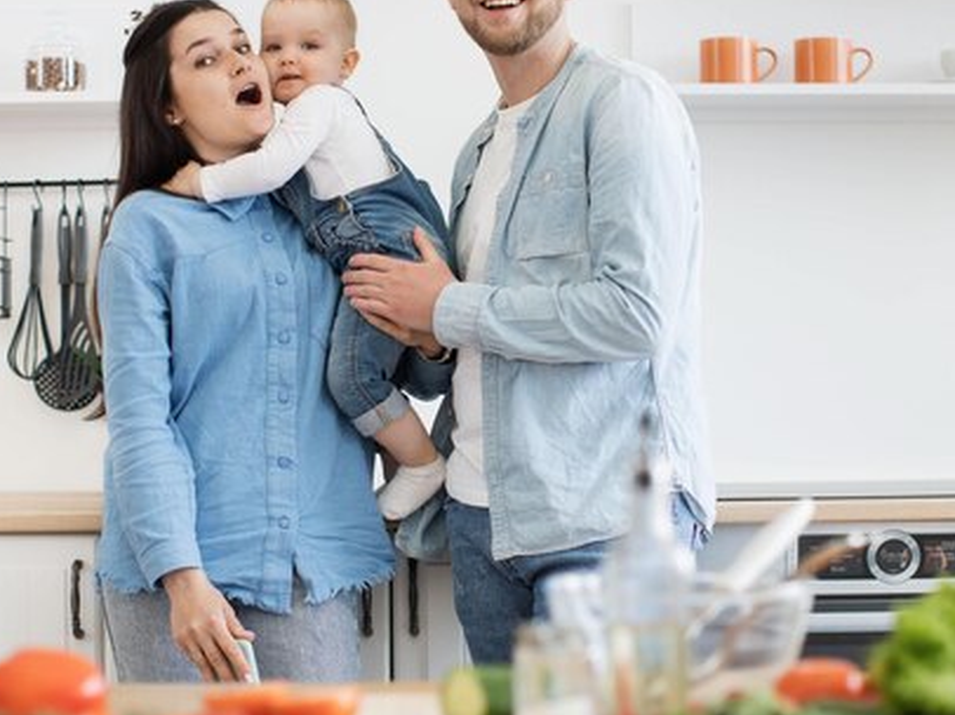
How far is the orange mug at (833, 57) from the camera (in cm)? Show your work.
Edge pixels: (792, 60), (874, 60)
Actual size ≈ 15.9 cm
Size in pixels = 874 − 792 = 82 px
Focal length ≈ 1780 px
Distance = focal length × actual size ÷ size in pixels = 1780 × 15.9 ÷ 82 = 345.1 cm
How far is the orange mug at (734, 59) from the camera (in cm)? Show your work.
Edge pixels: (699, 59), (779, 59)
Actual size ≈ 15.7 cm
Size in pixels = 779 − 699 = 80 px
Distance = focal length × actual size ÷ size in pixels = 1780 × 15.7 ÷ 80 = 349.3 cm
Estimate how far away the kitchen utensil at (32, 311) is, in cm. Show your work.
Edge pixels: (41, 206), (12, 373)
Actual size ≈ 34.2 cm
Size in pixels = √((41 − 12)² + (373 − 206)²) = 169 px
Distance = focal length × actual size ÷ size in pixels = 1780 × 34.2 ÷ 169 = 360.2 cm
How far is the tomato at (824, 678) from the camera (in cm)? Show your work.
Edge pixels: (775, 684), (870, 679)
Actual size ≈ 8.0 cm
Size in pixels = √((870 − 775)² + (684 − 679)²) = 95 px
Distance = focal length × actual size ÷ size in pixels = 1780 × 8.0 ÷ 95 = 149.9 cm
